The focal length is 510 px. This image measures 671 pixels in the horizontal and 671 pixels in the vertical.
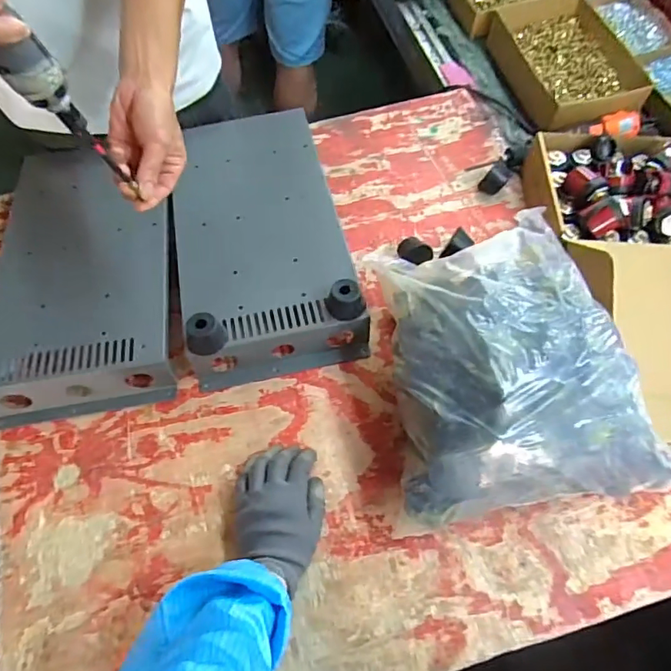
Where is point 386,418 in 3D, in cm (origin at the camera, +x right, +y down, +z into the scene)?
(6.4, 10.4, 63.9)

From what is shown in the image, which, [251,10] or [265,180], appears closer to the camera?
[265,180]

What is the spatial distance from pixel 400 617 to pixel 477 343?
0.30m

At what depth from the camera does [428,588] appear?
55.5 cm

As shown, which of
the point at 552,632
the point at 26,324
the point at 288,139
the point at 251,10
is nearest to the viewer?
the point at 552,632

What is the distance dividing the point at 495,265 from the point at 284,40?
1104mm

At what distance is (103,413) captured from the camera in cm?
65.2

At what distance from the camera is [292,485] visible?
0.56m

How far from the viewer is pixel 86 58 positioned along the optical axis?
67.4 cm

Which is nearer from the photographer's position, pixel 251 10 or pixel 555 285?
pixel 555 285

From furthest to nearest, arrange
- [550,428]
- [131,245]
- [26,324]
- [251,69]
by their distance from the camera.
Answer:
[251,69]
[131,245]
[26,324]
[550,428]

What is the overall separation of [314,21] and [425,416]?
1.20 m

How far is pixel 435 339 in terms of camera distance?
54.4 cm

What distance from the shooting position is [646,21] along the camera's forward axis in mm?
974

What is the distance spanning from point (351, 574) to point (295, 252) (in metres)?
0.41

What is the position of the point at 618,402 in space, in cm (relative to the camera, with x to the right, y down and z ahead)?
(28.0, 6.7, 50.3)

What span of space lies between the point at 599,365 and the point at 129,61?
0.60 meters

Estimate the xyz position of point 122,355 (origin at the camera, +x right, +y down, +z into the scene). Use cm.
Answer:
(-26.6, 2.6, 63.6)

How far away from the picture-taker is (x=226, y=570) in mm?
466

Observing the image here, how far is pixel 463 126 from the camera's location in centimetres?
87.0

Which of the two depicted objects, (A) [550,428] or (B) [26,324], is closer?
(A) [550,428]

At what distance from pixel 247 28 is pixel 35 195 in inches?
37.66

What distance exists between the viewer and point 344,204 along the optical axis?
0.80 m
